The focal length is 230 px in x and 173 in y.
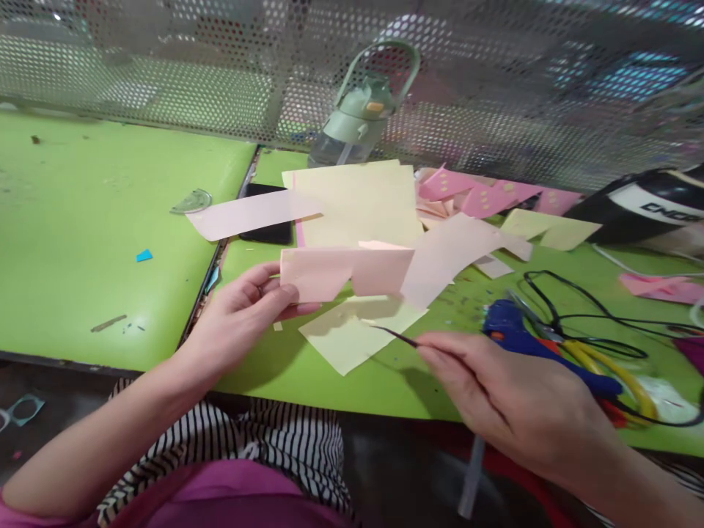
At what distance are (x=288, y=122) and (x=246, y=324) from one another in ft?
1.782

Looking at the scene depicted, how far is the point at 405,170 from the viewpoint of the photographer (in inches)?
19.46

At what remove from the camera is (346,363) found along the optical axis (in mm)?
264

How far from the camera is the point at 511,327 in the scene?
38.0cm

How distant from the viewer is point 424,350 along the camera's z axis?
0.195 meters

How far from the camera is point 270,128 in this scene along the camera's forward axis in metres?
0.455

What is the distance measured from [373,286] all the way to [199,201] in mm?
292

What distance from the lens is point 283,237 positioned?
328mm

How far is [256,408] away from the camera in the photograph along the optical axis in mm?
448

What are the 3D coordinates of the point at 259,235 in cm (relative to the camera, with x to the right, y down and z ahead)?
(-12.4, -5.5, 31.3)

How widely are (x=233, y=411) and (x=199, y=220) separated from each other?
1.670 ft

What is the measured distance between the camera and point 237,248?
0.940 feet

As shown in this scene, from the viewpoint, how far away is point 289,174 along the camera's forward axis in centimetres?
43.3

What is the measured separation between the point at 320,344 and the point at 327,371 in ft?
0.107

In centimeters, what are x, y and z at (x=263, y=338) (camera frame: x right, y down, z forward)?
(-8.8, 10.5, 23.4)

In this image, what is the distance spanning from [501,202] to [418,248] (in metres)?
0.214

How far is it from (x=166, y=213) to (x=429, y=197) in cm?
46.9

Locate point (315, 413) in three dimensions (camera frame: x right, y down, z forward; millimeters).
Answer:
(-66, 373, 456)
